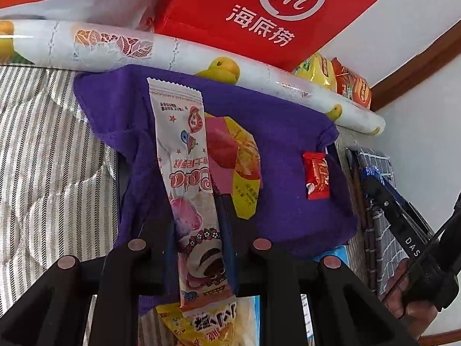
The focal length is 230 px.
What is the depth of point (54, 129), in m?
0.189
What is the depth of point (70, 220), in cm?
16.6
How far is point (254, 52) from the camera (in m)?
0.300
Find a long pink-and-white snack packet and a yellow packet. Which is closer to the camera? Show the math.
Long pink-and-white snack packet: at (177, 106), depth ≈ 10.6 cm
Yellow packet: at (206, 332), depth ≈ 13.6 cm
Depths: 10.6 < 13.6
Closer to the camera: long pink-and-white snack packet
